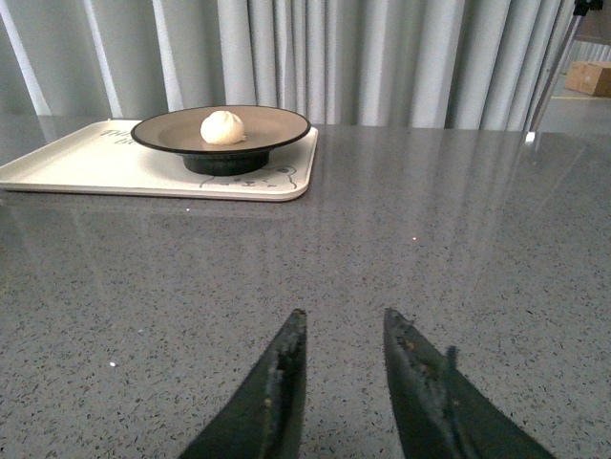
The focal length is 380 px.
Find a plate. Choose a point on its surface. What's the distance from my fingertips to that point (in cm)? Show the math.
Where the fingertips would meet: pixel (335, 319), depth ≈ 10.0 cm
Plate: pixel (272, 128), depth ≈ 53.7 cm
Ahead = object depth - fingertip depth = 53.7 - 10.0 = 43.7 cm
Right of the fingertips ≈ -5.5 cm
Down from the fingertips ≈ -17.2 cm
Distance = √(ahead² + right² + down²) = √(43.7² + (-5.5)² + (-17.2)²) = 47.3 cm
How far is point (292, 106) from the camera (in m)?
0.687
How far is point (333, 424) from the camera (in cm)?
19.1
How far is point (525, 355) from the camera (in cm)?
23.1
